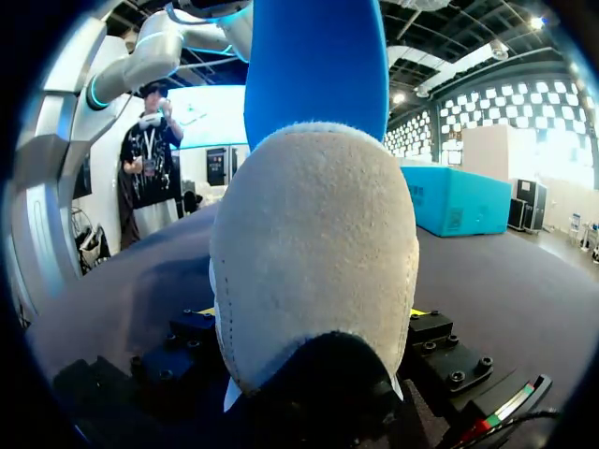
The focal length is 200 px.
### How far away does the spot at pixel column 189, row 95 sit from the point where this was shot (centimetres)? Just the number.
130.3

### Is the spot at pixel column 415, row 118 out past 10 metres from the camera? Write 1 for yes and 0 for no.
0

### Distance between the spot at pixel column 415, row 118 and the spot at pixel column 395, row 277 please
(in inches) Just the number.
283.6

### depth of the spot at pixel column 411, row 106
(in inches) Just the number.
201.7

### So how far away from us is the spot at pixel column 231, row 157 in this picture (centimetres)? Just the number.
382.5

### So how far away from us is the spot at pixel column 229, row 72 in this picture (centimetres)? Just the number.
347.8

